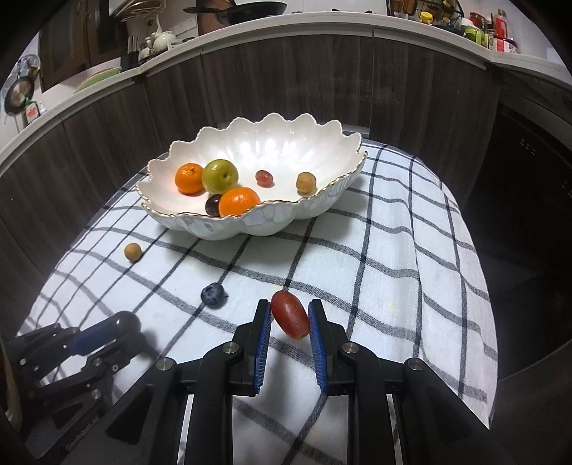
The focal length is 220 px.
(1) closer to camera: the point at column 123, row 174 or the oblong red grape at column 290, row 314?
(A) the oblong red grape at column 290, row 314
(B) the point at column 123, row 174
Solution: A
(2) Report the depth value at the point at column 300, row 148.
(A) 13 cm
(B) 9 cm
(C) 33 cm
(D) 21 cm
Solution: C
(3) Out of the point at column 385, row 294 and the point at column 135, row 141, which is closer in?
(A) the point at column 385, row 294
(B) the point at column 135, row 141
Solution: A
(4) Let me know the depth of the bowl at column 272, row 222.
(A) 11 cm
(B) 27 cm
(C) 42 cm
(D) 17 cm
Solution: D
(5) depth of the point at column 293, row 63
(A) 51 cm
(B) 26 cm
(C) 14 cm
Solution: A
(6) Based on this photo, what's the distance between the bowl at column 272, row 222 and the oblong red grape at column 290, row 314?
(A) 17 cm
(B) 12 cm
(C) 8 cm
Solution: C
